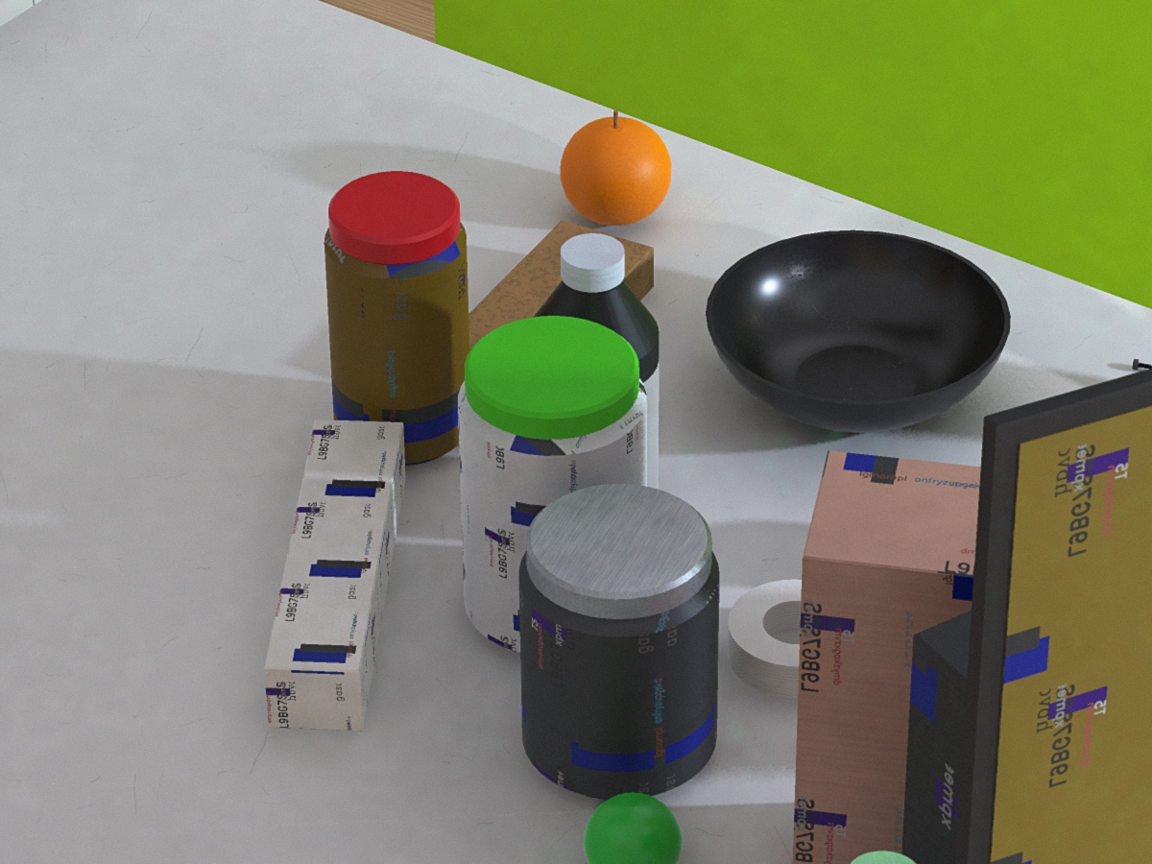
**Give me the width of the jar at [619, 641], please.
A. 0.3 feet
B. 0.1 feet**
A.

**Please, the length of the jar at [619, 641]?
A. 0.3 feet
B. 0.1 feet
C. 0.5 feet**
C.

**Would you say the box at [336, 577] is wider than 0.1 feet?
A. No
B. Yes**
B.

**Estimate, in the real 3D scene, the distance from the jar at [619, 641] to the box at [336, 577].
A. 1.1 feet
B. 1.9 feet
C. 0.4 feet
D. 0.6 feet**
D.

